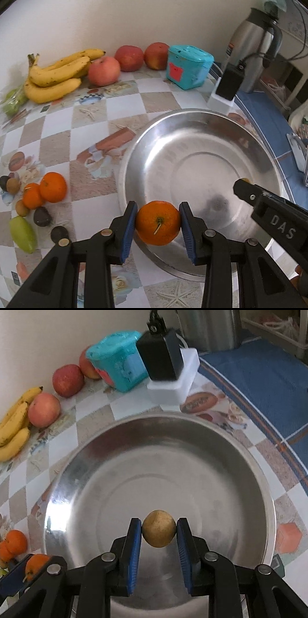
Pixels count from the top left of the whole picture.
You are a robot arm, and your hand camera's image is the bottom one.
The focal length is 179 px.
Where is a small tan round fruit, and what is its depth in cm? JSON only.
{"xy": [159, 532], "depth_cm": 11.8}
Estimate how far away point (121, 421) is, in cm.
19.5
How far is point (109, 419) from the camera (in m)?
0.252
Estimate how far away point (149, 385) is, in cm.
21.8
